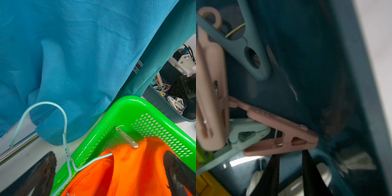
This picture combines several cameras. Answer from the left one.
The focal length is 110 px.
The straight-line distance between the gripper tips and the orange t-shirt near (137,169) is 6.4 inches.
